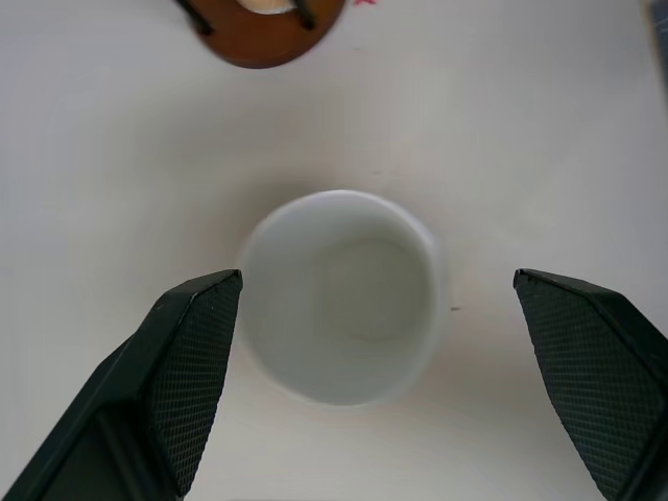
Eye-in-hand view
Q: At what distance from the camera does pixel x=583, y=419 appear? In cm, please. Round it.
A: about 8 centimetres
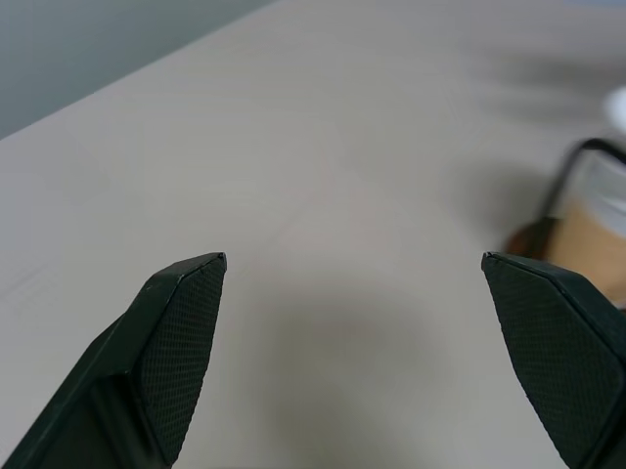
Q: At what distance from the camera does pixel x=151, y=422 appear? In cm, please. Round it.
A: about 6 centimetres
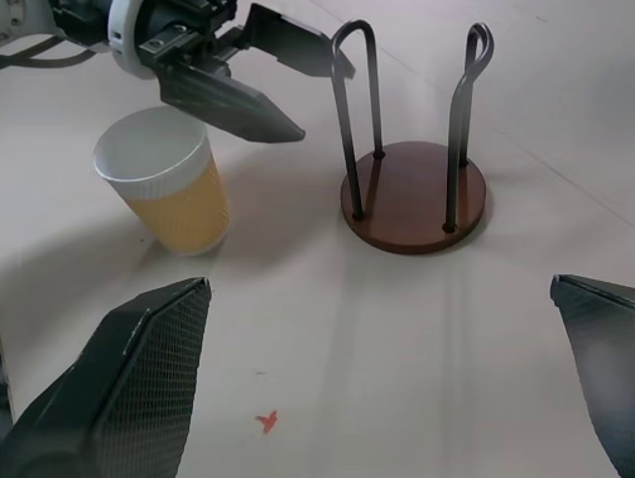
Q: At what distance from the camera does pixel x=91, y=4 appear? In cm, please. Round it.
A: about 29 centimetres
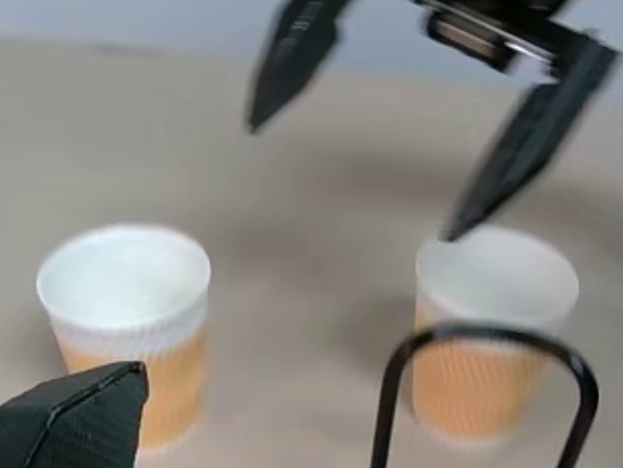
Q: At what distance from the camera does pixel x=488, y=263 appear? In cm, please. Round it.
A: about 37 centimetres
